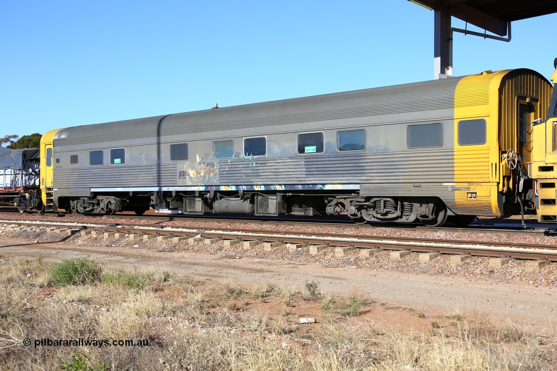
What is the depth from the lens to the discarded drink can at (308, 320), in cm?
612.5
